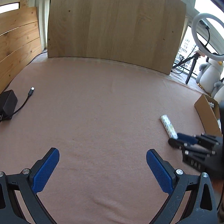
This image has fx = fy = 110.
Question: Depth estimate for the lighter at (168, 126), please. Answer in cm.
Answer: That's 21.6 cm.

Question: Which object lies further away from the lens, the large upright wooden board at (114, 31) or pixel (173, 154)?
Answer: My answer is the large upright wooden board at (114, 31).

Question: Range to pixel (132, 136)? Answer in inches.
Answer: 7.8 in.

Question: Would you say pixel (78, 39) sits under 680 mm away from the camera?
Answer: Yes.

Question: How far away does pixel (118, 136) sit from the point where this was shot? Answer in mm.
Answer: Estimated at 192 mm.

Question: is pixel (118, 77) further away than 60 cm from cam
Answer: No.

